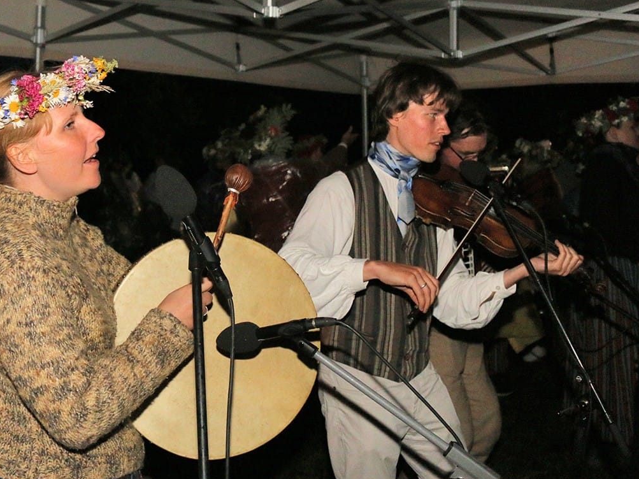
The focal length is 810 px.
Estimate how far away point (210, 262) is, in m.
1.95
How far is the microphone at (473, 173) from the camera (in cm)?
298.2
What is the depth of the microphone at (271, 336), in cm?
216.8
